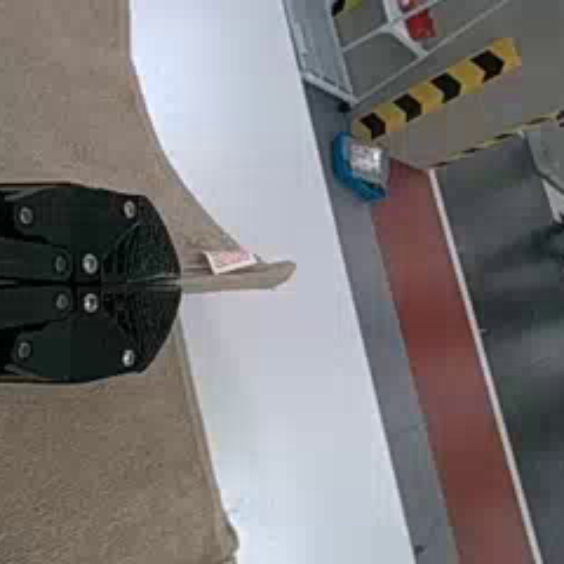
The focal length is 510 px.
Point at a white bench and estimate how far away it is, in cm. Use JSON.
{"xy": [280, 377], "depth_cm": 39.5}
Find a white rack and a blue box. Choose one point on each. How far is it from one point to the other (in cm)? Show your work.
White rack: at (320, 52), depth ~ 223.8 cm
Blue box: at (344, 175), depth ~ 217.8 cm
Offset in the image plane ~ 56.2 cm
Depth offset = 223.8 - 217.8 = 6.0 cm
Straight-line distance = sqrt(offset in the image plane**2 + depth offset**2) = sqrt(56.2**2 + 6.0**2) = 56.5 cm
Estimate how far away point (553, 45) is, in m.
1.986
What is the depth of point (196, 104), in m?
0.407
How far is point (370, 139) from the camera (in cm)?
242.6
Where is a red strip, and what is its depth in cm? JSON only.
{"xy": [450, 388], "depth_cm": 264.0}
